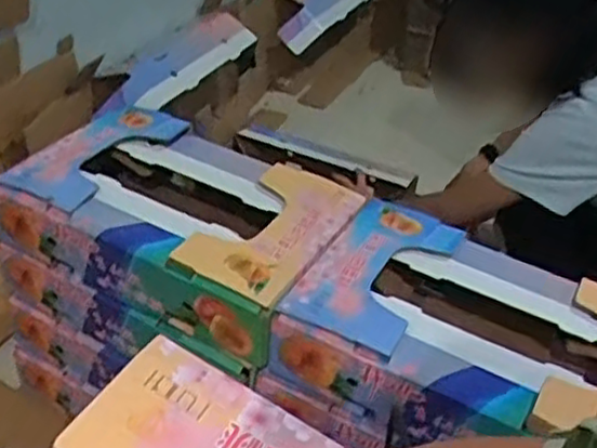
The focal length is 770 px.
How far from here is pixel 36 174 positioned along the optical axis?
3.219 feet

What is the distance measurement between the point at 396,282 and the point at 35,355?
53.7 cm

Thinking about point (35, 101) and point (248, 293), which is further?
point (35, 101)

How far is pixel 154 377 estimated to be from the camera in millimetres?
421

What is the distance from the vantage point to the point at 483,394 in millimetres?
752

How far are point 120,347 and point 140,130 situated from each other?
304 mm

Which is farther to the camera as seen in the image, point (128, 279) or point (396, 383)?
point (128, 279)

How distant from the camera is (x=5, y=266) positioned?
103.4 centimetres

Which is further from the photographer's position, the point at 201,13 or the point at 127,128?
the point at 201,13

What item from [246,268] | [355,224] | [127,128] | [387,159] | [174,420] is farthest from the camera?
[387,159]

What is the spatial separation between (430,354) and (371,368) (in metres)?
0.064

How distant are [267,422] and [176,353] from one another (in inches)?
2.57

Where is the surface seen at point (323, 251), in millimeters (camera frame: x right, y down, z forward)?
(30, 32, 904)

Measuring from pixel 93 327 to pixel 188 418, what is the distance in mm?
630

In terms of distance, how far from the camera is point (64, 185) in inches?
37.71

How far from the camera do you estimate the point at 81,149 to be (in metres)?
1.023

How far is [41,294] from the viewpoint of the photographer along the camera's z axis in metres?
1.024

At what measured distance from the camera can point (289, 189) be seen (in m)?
0.977

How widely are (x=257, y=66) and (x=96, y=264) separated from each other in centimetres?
104.5

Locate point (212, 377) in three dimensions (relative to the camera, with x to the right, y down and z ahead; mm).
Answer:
(-48, 85, 428)

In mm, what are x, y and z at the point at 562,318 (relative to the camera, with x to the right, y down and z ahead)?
(297, 106, 861)

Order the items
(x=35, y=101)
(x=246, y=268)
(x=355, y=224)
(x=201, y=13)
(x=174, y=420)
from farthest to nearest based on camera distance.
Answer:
(x=201, y=13), (x=35, y=101), (x=355, y=224), (x=246, y=268), (x=174, y=420)

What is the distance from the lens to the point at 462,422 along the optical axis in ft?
2.477
